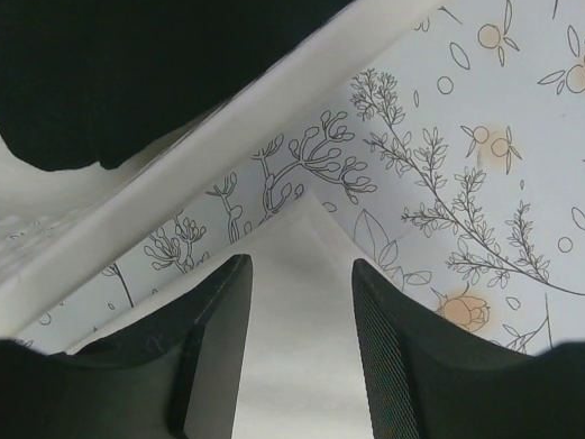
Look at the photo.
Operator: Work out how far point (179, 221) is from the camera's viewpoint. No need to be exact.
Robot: It's roughly 17 centimeters from the lens.
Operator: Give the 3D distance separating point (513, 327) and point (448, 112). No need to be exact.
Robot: About 9 centimeters.
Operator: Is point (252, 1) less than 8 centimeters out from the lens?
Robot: nope
